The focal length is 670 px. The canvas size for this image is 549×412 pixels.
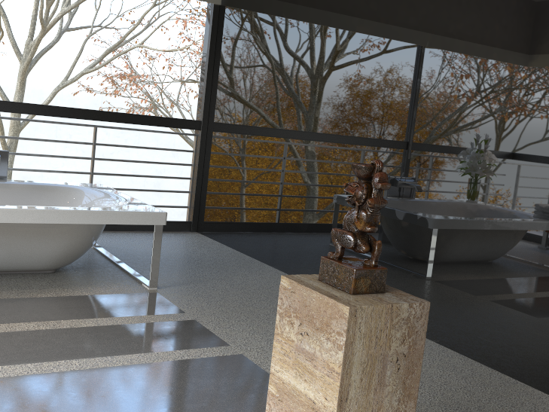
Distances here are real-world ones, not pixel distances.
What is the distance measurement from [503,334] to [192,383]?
164cm

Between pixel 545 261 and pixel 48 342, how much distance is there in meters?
2.41

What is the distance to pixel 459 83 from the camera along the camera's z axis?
3.77m

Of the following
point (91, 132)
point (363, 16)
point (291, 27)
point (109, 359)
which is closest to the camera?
point (109, 359)

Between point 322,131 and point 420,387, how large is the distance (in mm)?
2188

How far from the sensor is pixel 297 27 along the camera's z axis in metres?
5.12

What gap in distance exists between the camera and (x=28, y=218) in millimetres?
3777

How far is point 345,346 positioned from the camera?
1.75 meters

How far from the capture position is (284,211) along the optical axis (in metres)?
5.22

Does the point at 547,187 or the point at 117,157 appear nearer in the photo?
the point at 547,187

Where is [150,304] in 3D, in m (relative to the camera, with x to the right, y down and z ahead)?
(-0.73, 0.58, 3.94)

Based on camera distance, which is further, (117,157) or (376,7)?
(117,157)

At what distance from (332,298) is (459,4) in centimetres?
257

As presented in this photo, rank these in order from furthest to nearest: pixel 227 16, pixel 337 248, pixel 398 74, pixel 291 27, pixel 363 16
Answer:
pixel 227 16
pixel 291 27
pixel 363 16
pixel 398 74
pixel 337 248

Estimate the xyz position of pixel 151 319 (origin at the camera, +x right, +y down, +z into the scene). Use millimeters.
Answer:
(-675, 624, 3661)

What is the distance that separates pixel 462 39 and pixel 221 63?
291 cm

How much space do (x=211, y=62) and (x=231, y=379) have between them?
13.0 ft

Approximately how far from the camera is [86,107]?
7353 millimetres

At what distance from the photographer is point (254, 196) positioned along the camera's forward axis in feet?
18.4

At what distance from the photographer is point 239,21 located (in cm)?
591

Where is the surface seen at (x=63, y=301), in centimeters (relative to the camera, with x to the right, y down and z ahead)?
(-121, 55, 379)

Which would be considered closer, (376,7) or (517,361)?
(517,361)

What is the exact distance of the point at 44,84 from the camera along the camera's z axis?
713 cm
